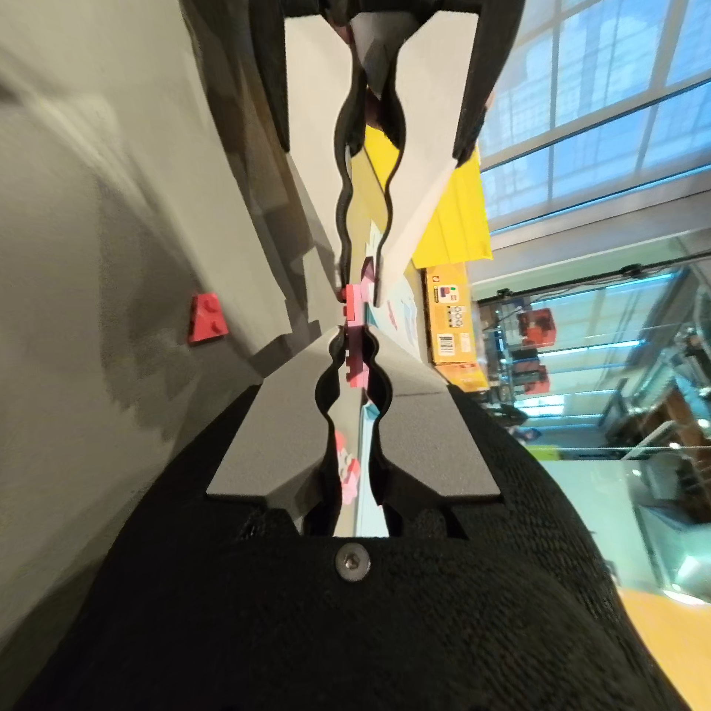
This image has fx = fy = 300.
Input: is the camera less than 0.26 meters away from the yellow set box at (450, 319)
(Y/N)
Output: N.
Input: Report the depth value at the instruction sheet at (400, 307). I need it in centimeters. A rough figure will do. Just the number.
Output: 34
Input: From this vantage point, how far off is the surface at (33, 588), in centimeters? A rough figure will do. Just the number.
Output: 6
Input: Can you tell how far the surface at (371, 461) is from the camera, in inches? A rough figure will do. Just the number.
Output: 3
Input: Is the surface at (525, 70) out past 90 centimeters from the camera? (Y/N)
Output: Y.
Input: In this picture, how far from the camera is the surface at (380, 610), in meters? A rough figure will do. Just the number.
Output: 0.04
